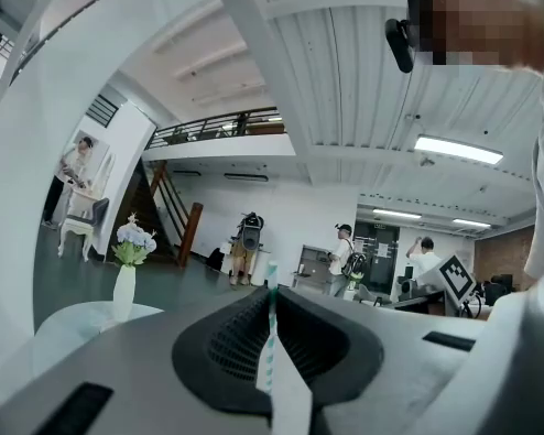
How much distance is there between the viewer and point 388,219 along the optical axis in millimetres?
4394

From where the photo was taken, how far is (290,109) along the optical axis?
5.617ft

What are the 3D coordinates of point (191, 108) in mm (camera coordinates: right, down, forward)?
(-3002, -3989, 5071)

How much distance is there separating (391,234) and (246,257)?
4646 mm

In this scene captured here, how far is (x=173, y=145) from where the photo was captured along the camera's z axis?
3.77 metres

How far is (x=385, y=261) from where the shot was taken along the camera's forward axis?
181.48 inches

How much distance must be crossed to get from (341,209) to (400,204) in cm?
182.5

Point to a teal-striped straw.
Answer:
(273,324)

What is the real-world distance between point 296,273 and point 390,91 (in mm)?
3205

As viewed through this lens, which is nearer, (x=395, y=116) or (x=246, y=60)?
(x=395, y=116)

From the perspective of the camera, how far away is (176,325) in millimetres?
64

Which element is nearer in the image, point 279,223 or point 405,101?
point 405,101

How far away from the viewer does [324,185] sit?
3.50m

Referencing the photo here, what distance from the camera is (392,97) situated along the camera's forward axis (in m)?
1.29

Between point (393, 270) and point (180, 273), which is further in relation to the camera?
point (393, 270)

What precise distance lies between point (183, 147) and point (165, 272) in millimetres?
2933

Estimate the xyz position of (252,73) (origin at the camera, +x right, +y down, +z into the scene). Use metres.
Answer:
(-0.537, -3.942, 3.631)

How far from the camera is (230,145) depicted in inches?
119.74
